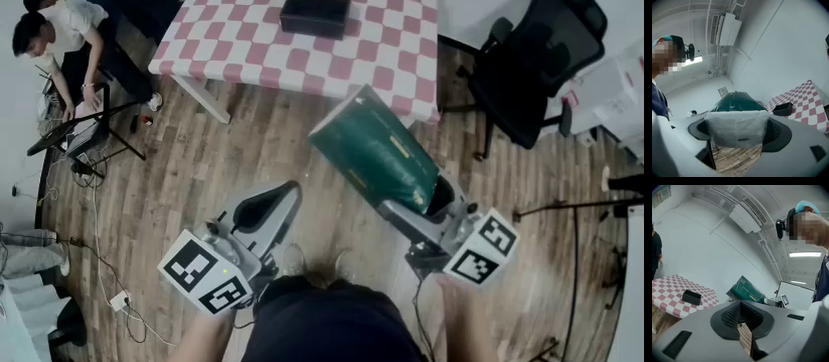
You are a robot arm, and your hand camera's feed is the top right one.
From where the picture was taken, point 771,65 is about 1.07 m away.
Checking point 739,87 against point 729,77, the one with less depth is point 739,87.
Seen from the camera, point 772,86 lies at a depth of 1.25 m.
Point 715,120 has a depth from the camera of 0.07 m.
